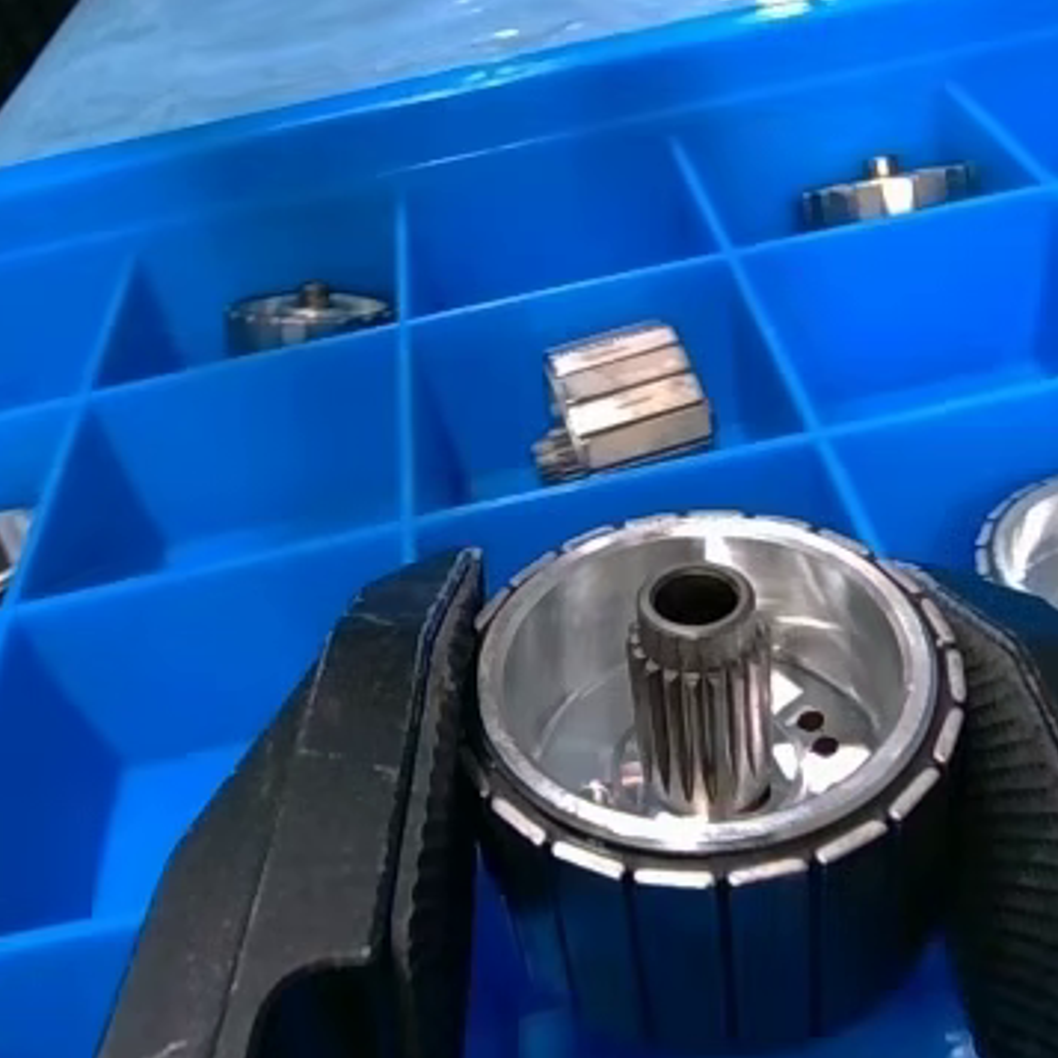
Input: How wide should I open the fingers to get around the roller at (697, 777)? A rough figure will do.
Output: 3 centimeters.
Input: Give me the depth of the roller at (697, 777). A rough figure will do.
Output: 8 centimeters.
